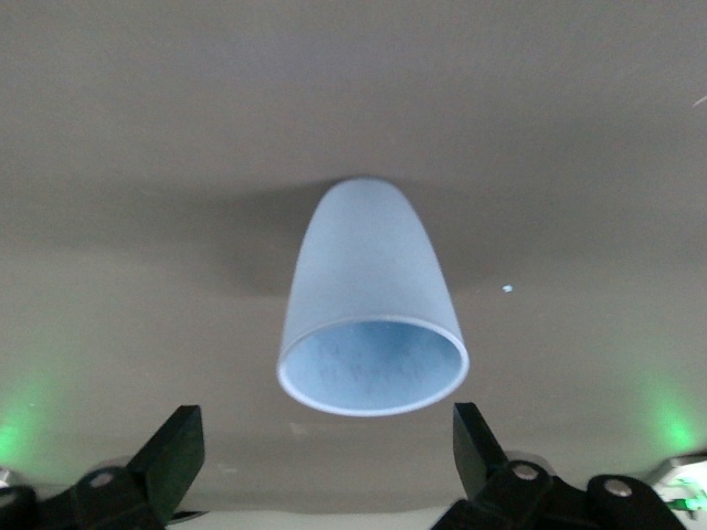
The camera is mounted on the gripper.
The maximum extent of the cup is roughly 11.5 cm.
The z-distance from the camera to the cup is 15.8 cm.
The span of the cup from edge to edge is 7.3 cm.
